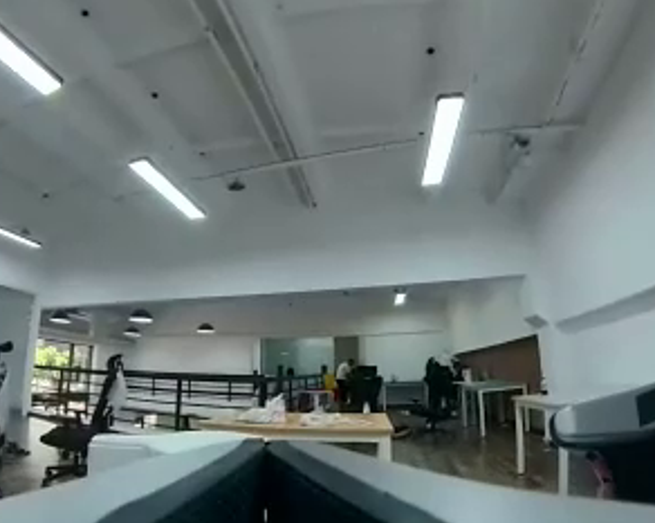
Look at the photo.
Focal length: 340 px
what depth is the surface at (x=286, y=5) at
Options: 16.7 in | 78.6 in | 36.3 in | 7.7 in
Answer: 78.6 in
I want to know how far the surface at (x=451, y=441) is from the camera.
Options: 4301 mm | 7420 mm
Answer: 4301 mm
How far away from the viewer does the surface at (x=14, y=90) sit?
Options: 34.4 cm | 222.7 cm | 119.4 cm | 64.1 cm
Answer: 222.7 cm
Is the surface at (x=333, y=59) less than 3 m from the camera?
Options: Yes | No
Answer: Yes
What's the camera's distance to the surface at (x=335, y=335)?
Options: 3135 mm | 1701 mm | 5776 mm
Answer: 5776 mm
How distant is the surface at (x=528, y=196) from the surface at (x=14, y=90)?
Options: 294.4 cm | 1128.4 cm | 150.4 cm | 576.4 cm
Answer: 576.4 cm
